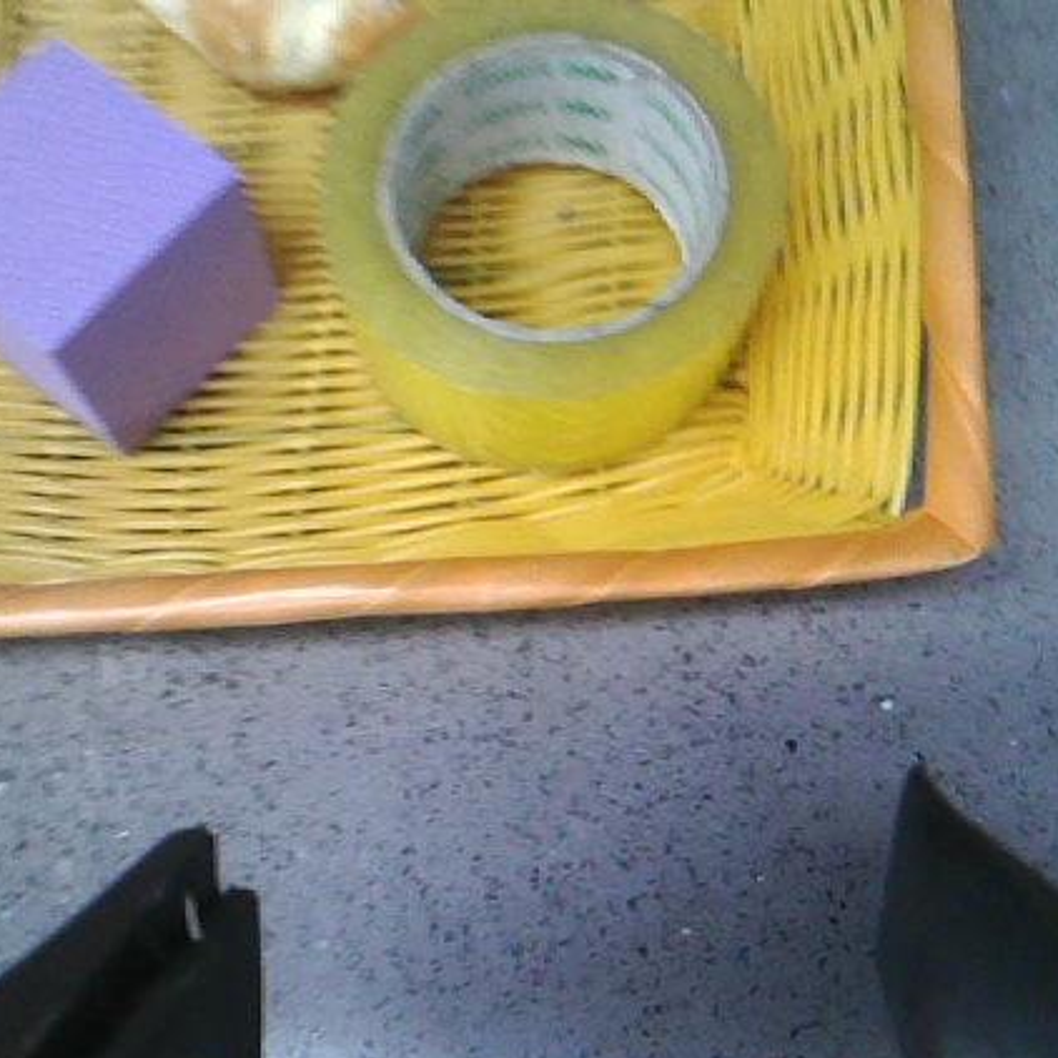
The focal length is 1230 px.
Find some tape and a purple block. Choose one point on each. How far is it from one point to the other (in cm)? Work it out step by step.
Tape: at (605, 86), depth ~ 31.3 cm
Purple block: at (86, 236), depth ~ 27.3 cm
Gap across the image ~ 12.6 cm
Depth gap = 31.3 - 27.3 = 4.0 cm
Total distance = sqrt(gap across the image**2 + depth gap**2) = sqrt(12.6**2 + 4.0**2) = 13.2 cm
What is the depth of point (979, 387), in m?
0.268
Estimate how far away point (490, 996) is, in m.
0.289
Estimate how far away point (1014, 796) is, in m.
0.303
